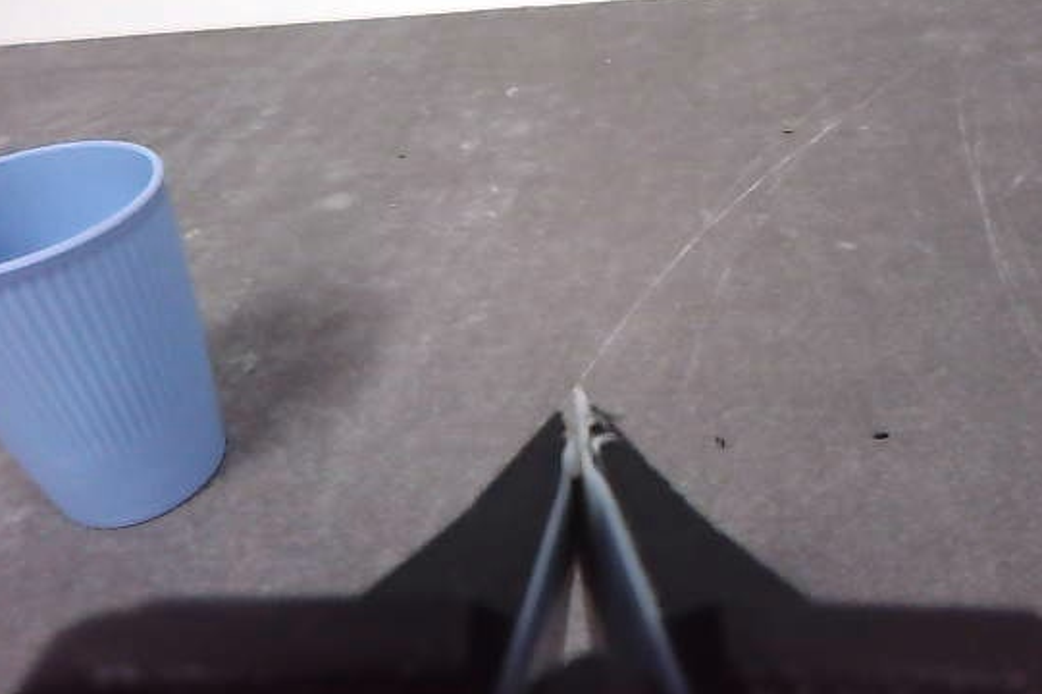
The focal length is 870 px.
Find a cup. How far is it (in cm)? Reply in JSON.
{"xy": [78, 359], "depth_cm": 22.1}
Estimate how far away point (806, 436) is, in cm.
28.8
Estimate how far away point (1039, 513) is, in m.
0.25
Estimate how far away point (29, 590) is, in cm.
26.4
